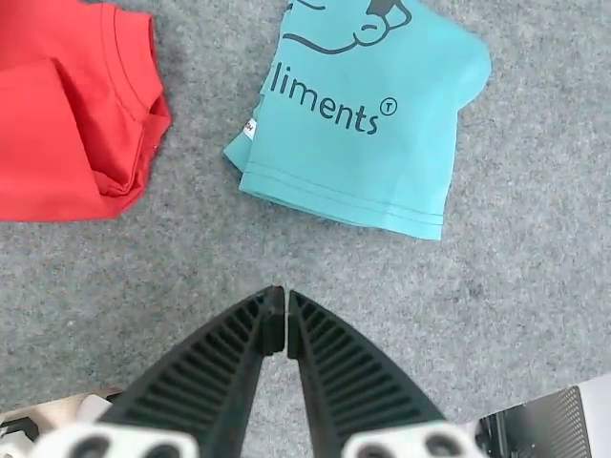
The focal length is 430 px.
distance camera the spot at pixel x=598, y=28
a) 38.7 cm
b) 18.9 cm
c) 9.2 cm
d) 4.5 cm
a
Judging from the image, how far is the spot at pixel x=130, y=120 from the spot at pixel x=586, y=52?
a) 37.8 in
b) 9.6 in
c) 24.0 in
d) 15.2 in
d
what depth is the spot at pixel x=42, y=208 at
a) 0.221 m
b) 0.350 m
a
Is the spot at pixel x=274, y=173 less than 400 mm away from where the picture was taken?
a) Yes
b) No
a
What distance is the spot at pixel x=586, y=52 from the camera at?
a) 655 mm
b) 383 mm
b
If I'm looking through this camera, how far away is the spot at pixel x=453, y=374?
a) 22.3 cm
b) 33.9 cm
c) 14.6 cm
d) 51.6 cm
b
